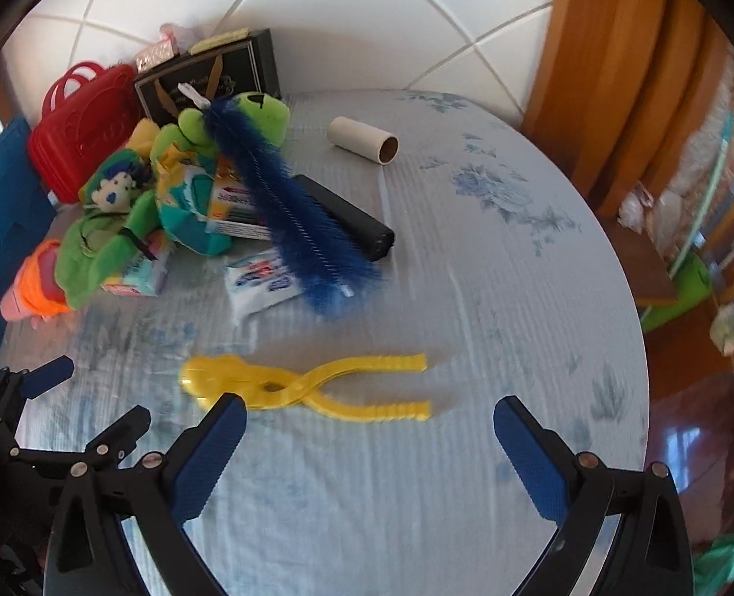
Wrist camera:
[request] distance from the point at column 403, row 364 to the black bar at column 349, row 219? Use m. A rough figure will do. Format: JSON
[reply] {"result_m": 0.15}
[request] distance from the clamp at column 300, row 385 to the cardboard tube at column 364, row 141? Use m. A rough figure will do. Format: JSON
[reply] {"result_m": 0.31}
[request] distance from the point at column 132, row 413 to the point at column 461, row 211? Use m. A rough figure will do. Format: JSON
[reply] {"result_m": 0.36}
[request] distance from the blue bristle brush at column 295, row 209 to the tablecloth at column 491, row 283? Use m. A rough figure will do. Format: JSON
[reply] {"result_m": 0.20}
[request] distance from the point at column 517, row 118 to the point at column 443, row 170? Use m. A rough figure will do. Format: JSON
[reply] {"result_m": 0.43}
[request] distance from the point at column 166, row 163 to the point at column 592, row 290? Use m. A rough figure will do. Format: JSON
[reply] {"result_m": 0.51}
